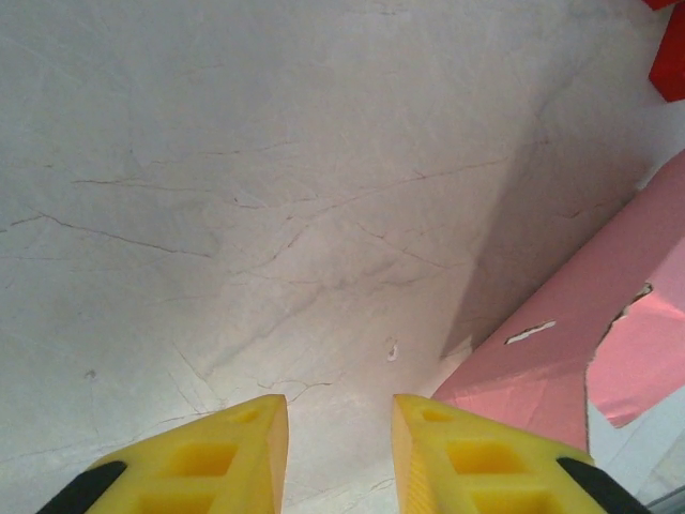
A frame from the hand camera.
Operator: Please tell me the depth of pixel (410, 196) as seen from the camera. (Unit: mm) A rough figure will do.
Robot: 215
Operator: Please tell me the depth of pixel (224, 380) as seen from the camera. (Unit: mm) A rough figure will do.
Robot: 181
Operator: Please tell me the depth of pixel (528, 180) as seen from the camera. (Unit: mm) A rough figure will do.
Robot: 251
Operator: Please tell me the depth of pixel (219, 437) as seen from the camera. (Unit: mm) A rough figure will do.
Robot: 71
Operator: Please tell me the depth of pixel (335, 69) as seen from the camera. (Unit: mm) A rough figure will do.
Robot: 191
